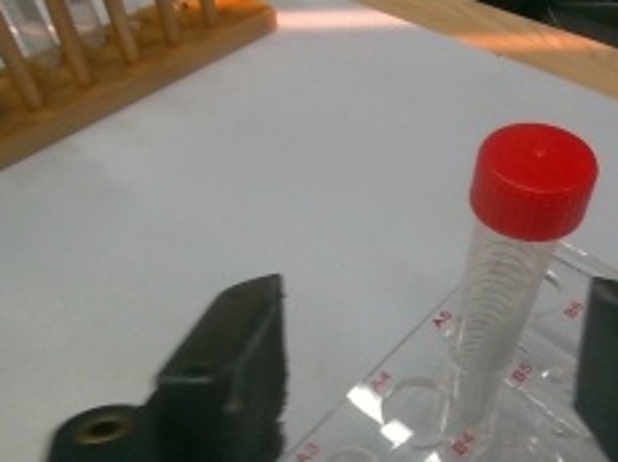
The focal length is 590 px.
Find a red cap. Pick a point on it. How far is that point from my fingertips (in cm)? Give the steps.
Where the fingertips would meet: at (421, 323), depth ≈ 11.2 cm
Red cap: at (536, 167), depth ≈ 9.8 cm
Ahead = object depth - fingertip depth = 9.8 - 11.2 = -1.4 cm
Right of the fingertips ≈ 1.8 cm
Down from the fingertips ≈ -2.7 cm
Straight-line distance = sqrt(ahead^2 + right^2 + down^2) = sqrt((-1.4)^2 + 1.8^2 + (-2.7)^2) = 3.5 cm
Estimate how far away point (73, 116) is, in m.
0.313
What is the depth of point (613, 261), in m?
0.255
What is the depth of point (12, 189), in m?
0.289
